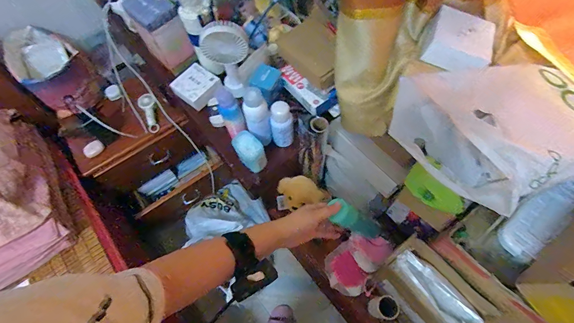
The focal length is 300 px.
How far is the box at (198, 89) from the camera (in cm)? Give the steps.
Edges: (181, 73), (212, 97)
Actual span ~ 10.2 cm
Span in pixels = sqrt((212 - 181)**2 + (97 - 73)**2) = 39 px
Depth = focal length * actual span / span in pixels = 300 * 10.2 / 39 = 78.5 cm
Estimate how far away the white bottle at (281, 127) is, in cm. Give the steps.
Edges: (280, 100), (282, 147)
Actual span ~ 10.3 cm
Span in pixels = sqrt((282 - 280)**2 + (147 - 100)**2) = 47 px
Depth = focal length * actual span / span in pixels = 300 * 10.3 / 47 = 65.7 cm
